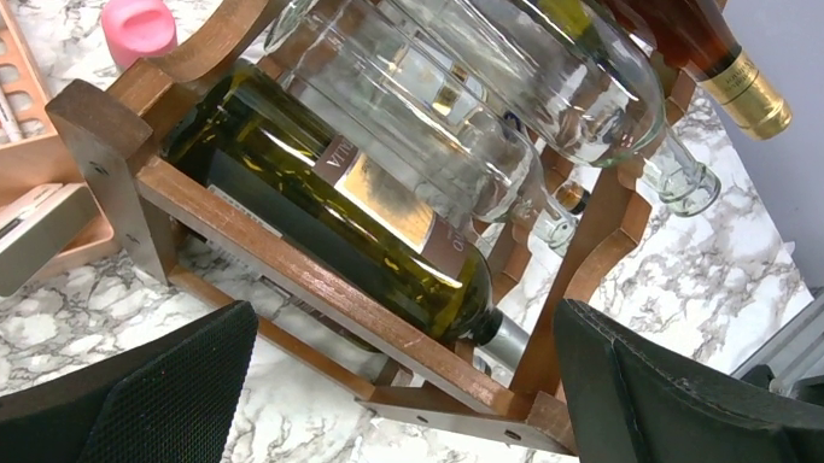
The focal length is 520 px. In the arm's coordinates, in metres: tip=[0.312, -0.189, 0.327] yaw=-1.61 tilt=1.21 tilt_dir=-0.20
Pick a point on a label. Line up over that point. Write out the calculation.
Label: pixel (343, 166)
Going straight down, the gripper lands at: (271, 374)
Offset right in the picture: about 0.006 m
Offset up in the picture: about 0.096 m
Picture right, in the arm's axes = (cos(yaw), sin(yaw)) = (cos(-1.61), sin(-1.61)) = (-0.039, -0.999)
Picture up, in the arm's axes = (-sin(yaw), cos(yaw)) = (0.999, -0.039)
Move = offset right * picture right + offset up * picture up = 0.006 * (-0.039, -0.999) + 0.096 * (0.999, -0.039) = (0.096, -0.010) m
Target = tip + move = (0.312, -0.189) + (0.096, -0.010) = (0.408, -0.199) m
Distance to move = sqrt(0.096^2 + (-0.010)^2) = 0.097 m
Lined up before moving (within 0.02 m)? 0.097 >= 0.02, so no
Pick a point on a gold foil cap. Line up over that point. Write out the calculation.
Gold foil cap: pixel (741, 88)
Going straight down, the gripper lands at: (271, 374)
Offset right in the picture: about 0.239 m
Offset up in the picture: about 0.161 m
Picture right, in the arm's axes = (cos(yaw), sin(yaw)) = (cos(-1.61), sin(-1.61)) = (-0.039, -0.999)
Picture up, in the arm's axes = (-sin(yaw), cos(yaw)) = (0.999, -0.039)
Move = offset right * picture right + offset up * picture up = 0.239 * (-0.039, -0.999) + 0.161 * (0.999, -0.039) = (0.152, -0.245) m
Target = tip + move = (0.312, -0.189) + (0.152, -0.245) = (0.464, -0.434) m
Distance to move = sqrt(0.152^2 + (-0.245)^2) = 0.288 m
Lined up before moving (within 0.02 m)? 0.288 >= 0.02, so no
